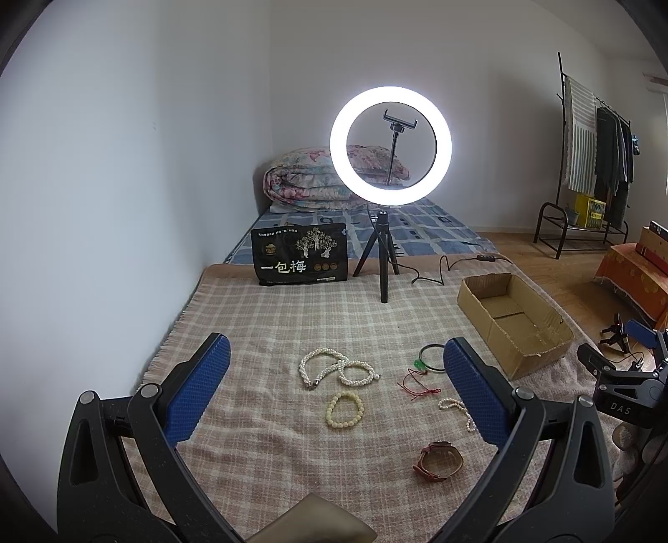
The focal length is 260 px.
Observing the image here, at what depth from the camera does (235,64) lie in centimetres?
77.9

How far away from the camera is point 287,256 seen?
0.626 metres

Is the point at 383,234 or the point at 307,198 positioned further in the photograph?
the point at 307,198

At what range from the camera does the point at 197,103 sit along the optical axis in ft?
1.853

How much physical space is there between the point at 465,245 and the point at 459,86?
1.351 m

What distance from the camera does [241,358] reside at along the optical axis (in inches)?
16.34

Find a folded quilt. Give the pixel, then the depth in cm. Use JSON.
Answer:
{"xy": [309, 180], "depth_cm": 122.8}

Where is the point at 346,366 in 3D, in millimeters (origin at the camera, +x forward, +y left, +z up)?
(413, -20, -173)

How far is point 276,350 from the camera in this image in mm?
442

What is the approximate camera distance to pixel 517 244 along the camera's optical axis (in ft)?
5.487

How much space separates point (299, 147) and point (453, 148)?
1.099m

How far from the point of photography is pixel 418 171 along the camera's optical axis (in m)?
1.683

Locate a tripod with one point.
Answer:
(390, 146)

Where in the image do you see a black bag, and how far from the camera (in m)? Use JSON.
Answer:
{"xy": [301, 255], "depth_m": 0.628}

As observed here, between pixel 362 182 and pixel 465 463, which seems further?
pixel 362 182

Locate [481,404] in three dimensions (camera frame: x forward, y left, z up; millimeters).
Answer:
(71, -52, -50)

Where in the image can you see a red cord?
[417,386]

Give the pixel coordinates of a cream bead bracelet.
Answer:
(343,411)

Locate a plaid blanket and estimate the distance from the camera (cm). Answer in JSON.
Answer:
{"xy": [258, 317], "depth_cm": 52.6}

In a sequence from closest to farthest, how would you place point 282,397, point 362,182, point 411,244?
point 282,397 < point 362,182 < point 411,244

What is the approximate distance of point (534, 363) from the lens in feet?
1.028

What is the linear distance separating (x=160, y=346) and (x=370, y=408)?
17.34 inches

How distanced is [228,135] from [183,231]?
0.477 meters
